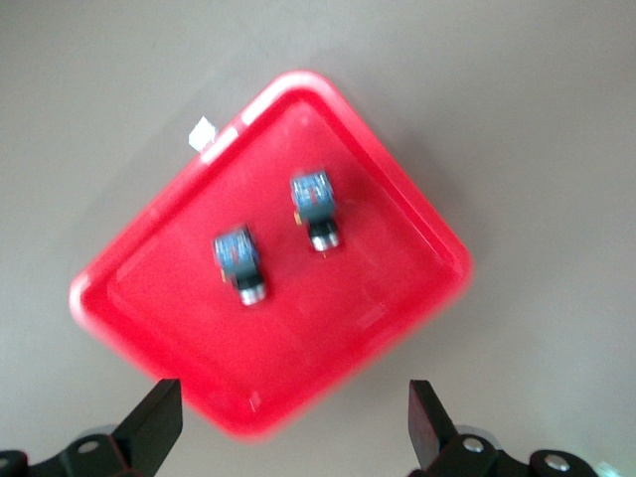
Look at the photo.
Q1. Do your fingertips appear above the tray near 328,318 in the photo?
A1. no

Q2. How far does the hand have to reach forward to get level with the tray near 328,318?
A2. approx. 25.0 cm

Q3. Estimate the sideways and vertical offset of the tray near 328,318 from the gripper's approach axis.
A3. right by 1.8 cm / down by 4.2 cm

